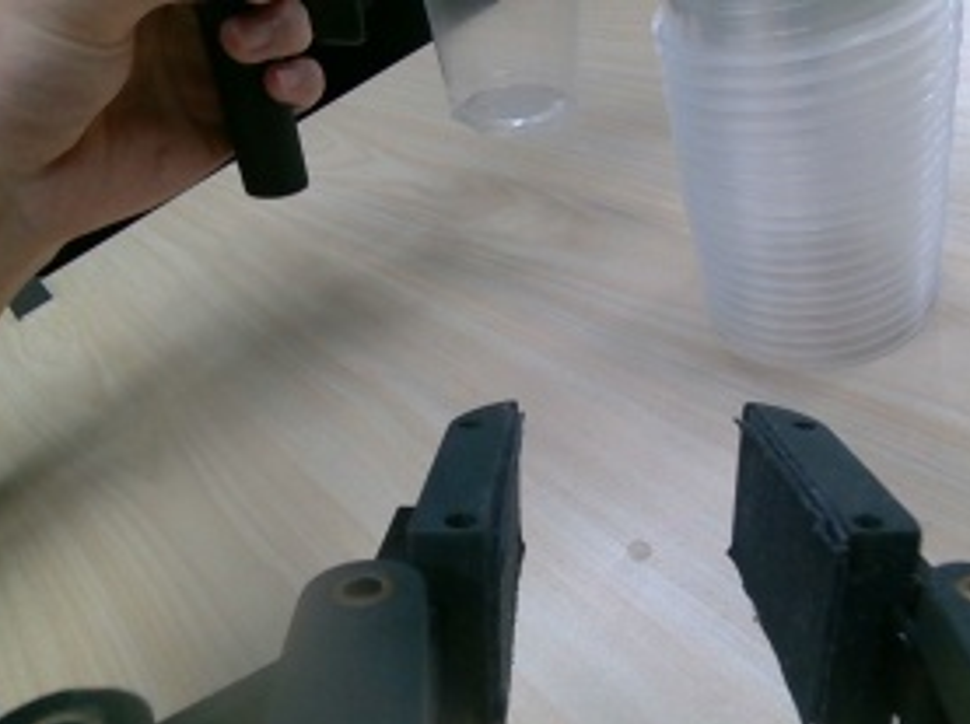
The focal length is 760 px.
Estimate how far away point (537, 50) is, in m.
0.260
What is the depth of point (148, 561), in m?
0.244
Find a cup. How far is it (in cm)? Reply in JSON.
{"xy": [506, 40], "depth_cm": 25.4}
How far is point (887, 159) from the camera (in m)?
0.179
